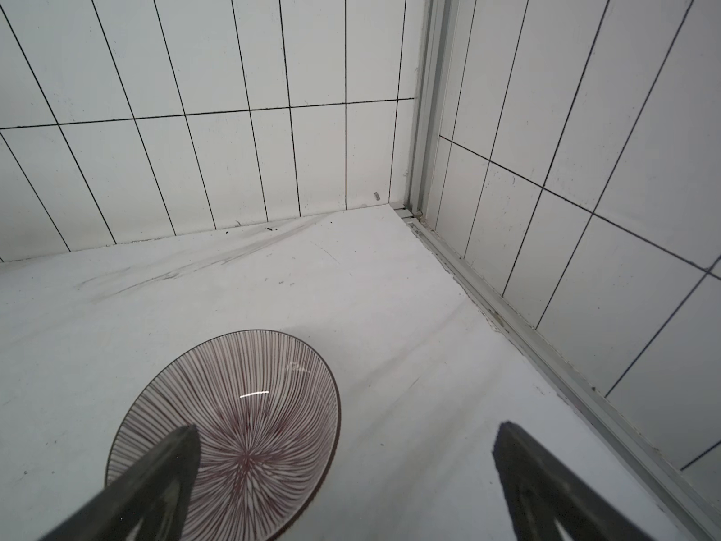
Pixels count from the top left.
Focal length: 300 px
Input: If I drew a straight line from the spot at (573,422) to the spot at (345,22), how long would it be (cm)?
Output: Roughly 43.6 cm
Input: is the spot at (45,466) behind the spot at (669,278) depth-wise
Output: No
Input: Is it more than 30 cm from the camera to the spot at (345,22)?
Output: Yes
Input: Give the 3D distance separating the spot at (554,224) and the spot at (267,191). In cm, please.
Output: Roughly 35.3 cm
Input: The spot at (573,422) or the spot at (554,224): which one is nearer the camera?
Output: The spot at (573,422)
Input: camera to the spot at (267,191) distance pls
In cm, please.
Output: Roughly 43.3 cm
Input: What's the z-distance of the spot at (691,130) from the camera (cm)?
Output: Roughly 19.8 cm
